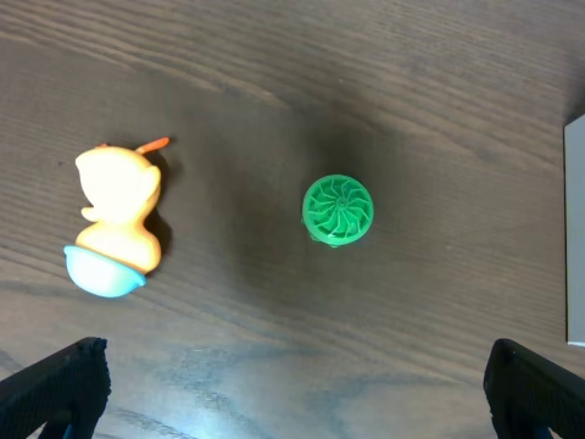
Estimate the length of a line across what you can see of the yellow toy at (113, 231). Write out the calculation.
True size ~ 9.9 cm
Opposite edges: (109, 296), (120, 148)
Apparent size = sqrt((120 - 109)**2 + (296 - 148)**2) = 148 px
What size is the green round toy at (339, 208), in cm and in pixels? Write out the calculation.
True size ~ 5.1 cm
Opposite edges: (307, 227), (367, 192)
Apparent size = sqrt((367 - 307)**2 + (227 - 192)**2) = 69 px
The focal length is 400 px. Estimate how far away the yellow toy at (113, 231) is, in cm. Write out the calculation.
Depth = focal length * true size / apparent size = 400 * 9.9 / 148 = 26.8 cm
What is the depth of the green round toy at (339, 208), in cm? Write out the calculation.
Depth = focal length * true size / apparent size = 400 * 5.1 / 69 = 29.6 cm
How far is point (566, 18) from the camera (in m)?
0.377
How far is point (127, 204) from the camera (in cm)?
26.5
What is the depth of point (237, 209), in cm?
30.6
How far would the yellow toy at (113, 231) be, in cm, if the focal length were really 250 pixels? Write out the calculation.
Depth = focal length * true size / apparent size = 250 * 9.9 / 148 = 16.7 cm
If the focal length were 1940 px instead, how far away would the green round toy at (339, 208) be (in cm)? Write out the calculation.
Depth = focal length * true size / apparent size = 1940 * 5.1 / 69 = 143.4 cm
